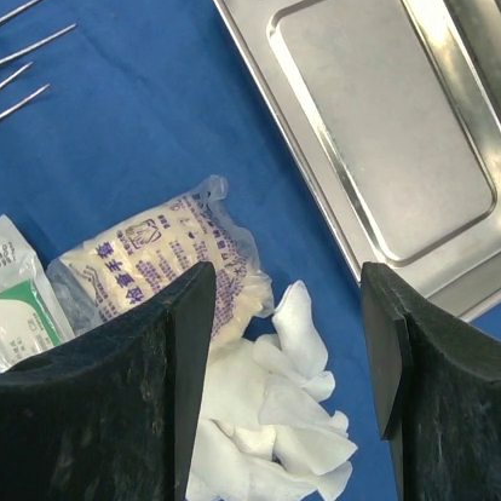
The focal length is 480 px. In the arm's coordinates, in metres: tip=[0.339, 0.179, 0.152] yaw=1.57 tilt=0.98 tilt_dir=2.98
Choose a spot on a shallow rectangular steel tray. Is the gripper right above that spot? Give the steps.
Shallow rectangular steel tray: pixel (378, 35)
Where the gripper would land: (248, 263)
Error right in the image: about 0.084 m
Error up in the image: about 0.141 m
Image right, in the arm's axes = (cos(yaw), sin(yaw)) = (cos(1.57), sin(1.57)) = (0.001, 1.000)
Image up, in the arm's axes = (-sin(yaw), cos(yaw)) = (-1.000, 0.001)
Move = error right * image right + error up * image up = 0.084 * (0.001, 1.000) + 0.141 * (-1.000, 0.001) = (-0.141, 0.084) m
Goal = tip + move = (0.339, 0.179) + (-0.141, 0.084) = (0.198, 0.263) m
Distance to move = sqrt((-0.141)^2 + 0.084^2) = 0.164 m
Lined up (within 0.02 m)? 0.164 >= 0.02, so no
